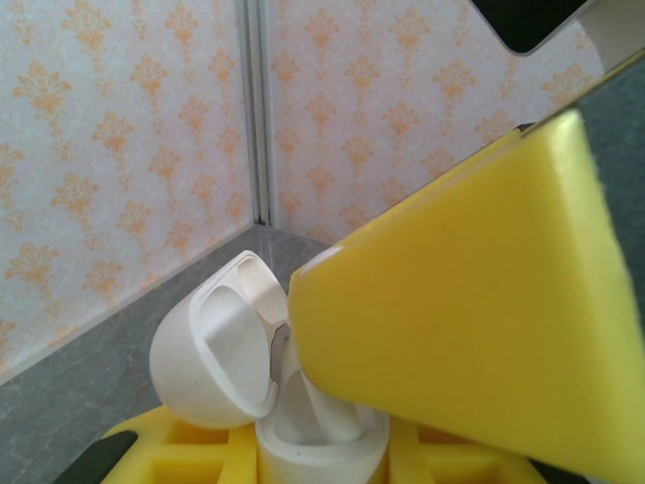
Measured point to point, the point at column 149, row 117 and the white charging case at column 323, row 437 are 58.8 cm apart.
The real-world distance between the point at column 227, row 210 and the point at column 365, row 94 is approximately 32.6 cm.
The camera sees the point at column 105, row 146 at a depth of 51.1 cm.
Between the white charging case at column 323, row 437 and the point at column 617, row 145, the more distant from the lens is the white charging case at column 323, row 437.
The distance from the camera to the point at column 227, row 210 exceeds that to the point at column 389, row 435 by 68.9 cm.
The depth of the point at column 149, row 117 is 55.6 cm.
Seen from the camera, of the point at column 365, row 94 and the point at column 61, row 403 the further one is the point at column 365, row 94.
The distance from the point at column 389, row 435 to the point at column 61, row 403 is 47.1 cm.
